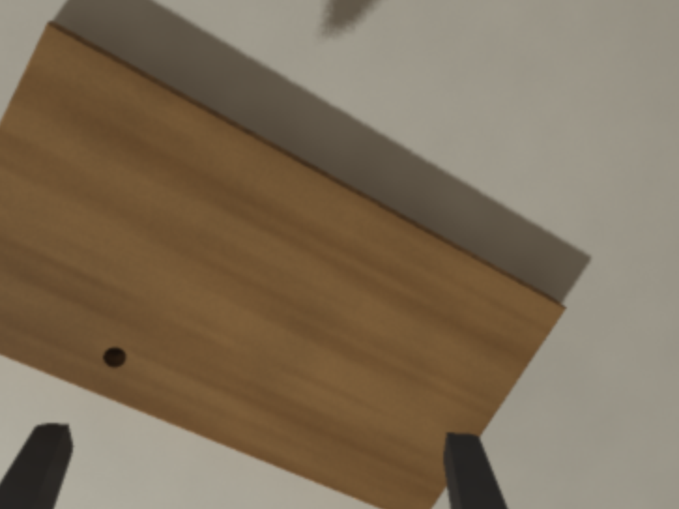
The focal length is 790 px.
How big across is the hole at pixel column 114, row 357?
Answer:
0.2 inches
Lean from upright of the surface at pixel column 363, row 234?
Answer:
90 degrees
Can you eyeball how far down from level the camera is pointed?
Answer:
68 degrees
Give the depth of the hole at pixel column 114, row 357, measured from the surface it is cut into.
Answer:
0.3 inches
